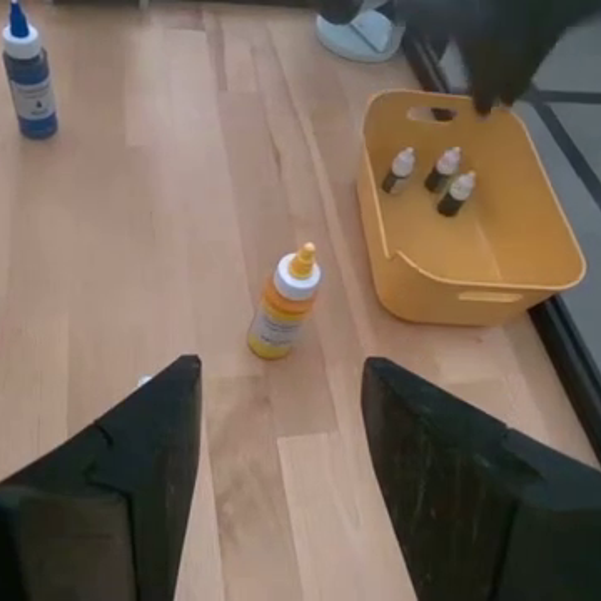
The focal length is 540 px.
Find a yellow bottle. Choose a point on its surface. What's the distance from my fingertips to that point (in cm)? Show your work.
Where the fingertips would meet: at (283, 388), depth ≈ 10.9 cm
Yellow bottle: at (286, 306), depth ≈ 34.6 cm
Forward = object depth - fingertip depth = 34.6 - 10.9 = 23.7 cm
Right of the fingertips ≈ 2.5 cm
Down from the fingertips ≈ -1.2 cm
Straight-line distance = √(forward² + right² + down²) = √(23.7² + 2.5² + (-1.2)²) = 23.9 cm
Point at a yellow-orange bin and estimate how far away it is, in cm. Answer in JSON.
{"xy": [471, 266], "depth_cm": 47.8}
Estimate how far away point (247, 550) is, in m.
0.335
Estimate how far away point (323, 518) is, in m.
0.351
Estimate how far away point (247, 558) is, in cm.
33.3
